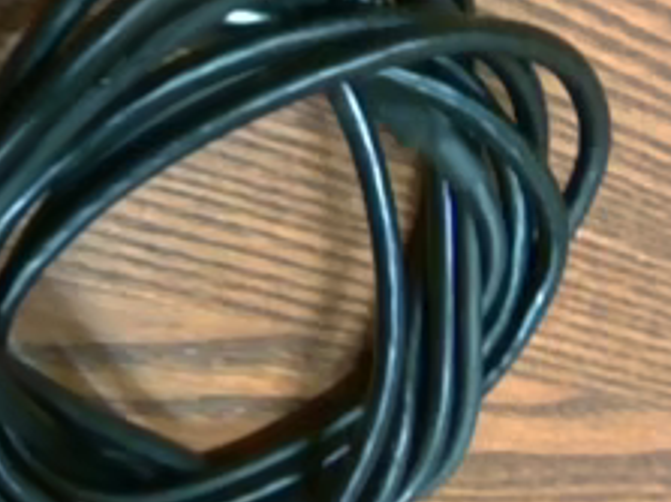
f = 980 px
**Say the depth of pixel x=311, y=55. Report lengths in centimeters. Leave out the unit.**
13.2

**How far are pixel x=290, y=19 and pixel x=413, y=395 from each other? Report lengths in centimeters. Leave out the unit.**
6.8

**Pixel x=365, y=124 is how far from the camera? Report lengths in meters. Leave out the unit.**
0.146

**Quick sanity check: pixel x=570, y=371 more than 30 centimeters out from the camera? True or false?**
False

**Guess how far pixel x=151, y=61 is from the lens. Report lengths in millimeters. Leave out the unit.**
123

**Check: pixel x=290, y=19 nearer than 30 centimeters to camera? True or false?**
True

